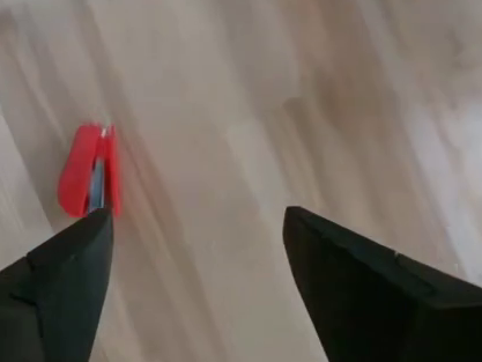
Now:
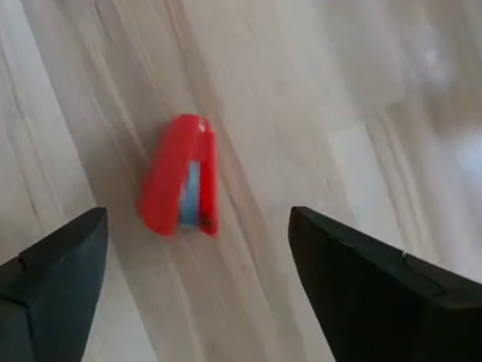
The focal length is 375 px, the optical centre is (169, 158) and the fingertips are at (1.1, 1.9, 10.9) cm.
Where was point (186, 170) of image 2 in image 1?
[91, 166]
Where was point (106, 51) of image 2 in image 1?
[38, 74]
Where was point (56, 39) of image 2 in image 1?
out of view
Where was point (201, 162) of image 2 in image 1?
[104, 159]
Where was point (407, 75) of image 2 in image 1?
[302, 73]
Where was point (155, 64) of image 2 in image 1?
[75, 80]
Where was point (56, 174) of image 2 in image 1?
[5, 174]
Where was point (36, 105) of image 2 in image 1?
out of view
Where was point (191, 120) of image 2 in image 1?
[92, 129]
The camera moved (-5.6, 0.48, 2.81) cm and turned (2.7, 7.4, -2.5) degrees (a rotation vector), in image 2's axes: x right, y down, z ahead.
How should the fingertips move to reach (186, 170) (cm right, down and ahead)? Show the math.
In image 1: (91, 166)
Lens distortion: small
With the camera's turn undone = (91, 166) rotated by (-2.7, -7.4, 2.5) degrees = (38, 180)
Disparity in x = 38 - 186 = -148 px
Pixels from centre = 38 - 169 = -131 px
Depth = (focal length × move right - pixels from centre × move ahead) / disparity = (375 × (-5.6) - (-131) × 2.81) / (-148) = (-2100 - (-368.11)) / (-148) = -1731.89 / (-148) = 11.7 cm
Right of the camera = (x - centre x) × depth / focal length = (186 - 169) × 11.7 / 375 = 0.5 cm
Down from the camera = (y - centre y) × depth / focal length = (170 - 158) × 11.7 / 375 = 0.4 cm
Offset = (right, down, depth) - fingertips = (0.5, 0.4, 11.7) - (1.1, 1.9, 10.9) = (-0.6, -1.5, 0.8) cm
If I closed now, would that point be between the fingertips? maybe
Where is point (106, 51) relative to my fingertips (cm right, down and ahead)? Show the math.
In image 1: (38, 74)
Lens distortion: small
With the camera's turn undone = (38, 74) rotated by (-2.7, -7.4, 2.5) degrees = (-14, 81)
Disparity in x = -14 - 106 = -120 px
Pixels from centre = -14 - 169 = -183 px
Depth = (focal length × move right - pixels from centre × move ahead) / disparity = (375 × (-5.6) - (-183) × 2.81) / (-120) = (-2100 - (-514.23)) / (-120) = -1585.77 / (-120) = 13.2 cm
Right of the camera = (x - centre x) × depth / focal length = (106 - 169) × 13.2 / 375 = -2.2 cm
Down from the camera = (y - centre y) × depth / focal length = (51 - 158) × 13.2 / 375 = -3.8 cm
Offset = (right, down, depth) - fingertips = (-2.2, -3.8, 13.2) - (1.1, 1.9, 10.9) = (-3.3, -5.7, 2.3) cm
If I closed now, would that point be between the fingertips? no
